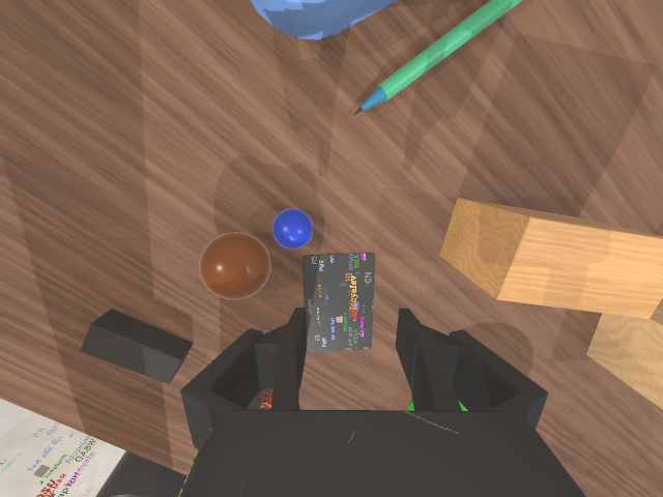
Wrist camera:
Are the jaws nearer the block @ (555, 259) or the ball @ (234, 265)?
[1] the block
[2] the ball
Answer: [2] the ball
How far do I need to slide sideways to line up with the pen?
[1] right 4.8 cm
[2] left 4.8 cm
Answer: [1] right 4.8 cm
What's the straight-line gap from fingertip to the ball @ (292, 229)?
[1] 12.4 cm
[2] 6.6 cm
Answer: [2] 6.6 cm
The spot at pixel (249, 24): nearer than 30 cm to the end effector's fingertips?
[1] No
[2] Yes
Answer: [2] Yes
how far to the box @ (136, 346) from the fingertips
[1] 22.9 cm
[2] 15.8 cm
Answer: [2] 15.8 cm
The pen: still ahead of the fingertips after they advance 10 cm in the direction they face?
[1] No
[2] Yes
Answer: [1] No
